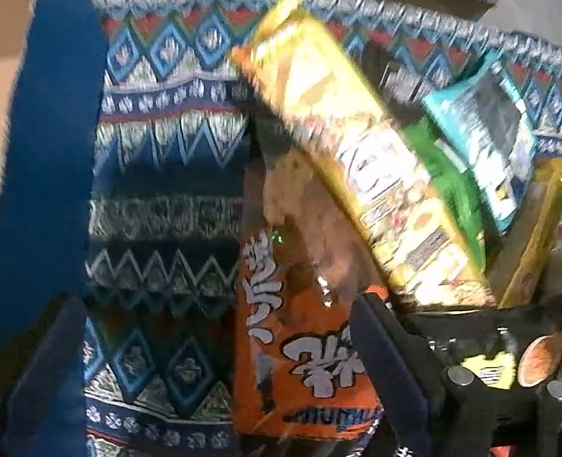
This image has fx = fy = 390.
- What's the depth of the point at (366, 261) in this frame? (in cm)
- I'd say 15.7cm.
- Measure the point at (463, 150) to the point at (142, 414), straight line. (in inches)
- Somewhere around 9.2in.
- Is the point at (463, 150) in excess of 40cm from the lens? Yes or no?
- No
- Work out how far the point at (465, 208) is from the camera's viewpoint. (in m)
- I'd say 0.190m.
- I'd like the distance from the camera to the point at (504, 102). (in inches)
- That's 9.3in.
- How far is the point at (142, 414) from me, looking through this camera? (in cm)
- 19.2cm, roughly.
